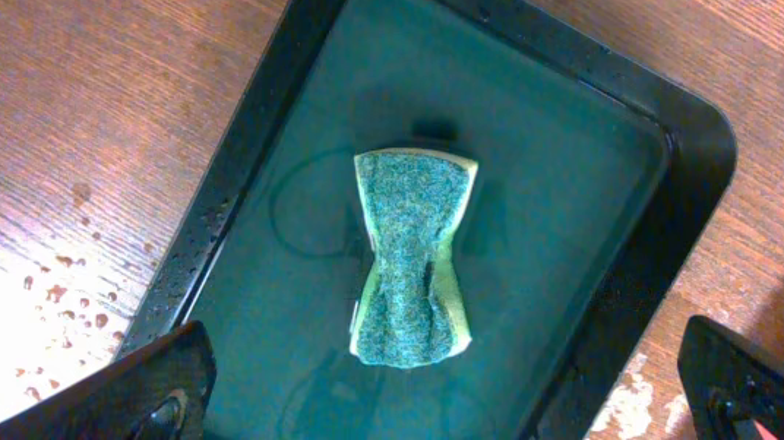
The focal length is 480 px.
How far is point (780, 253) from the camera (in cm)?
24.4
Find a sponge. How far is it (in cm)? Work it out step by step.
Position in the image: (414, 181)
Endpoints: (410, 367), (415, 150)
Apparent span = √((415 - 410)² + (367 - 150)²) = 217 px
Real span ≈ 9.6 cm
Depth = focal length × real span / apparent span = 480 × 9.6 / 217 = 21.2 cm
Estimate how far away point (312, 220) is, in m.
0.227
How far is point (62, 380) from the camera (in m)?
0.229
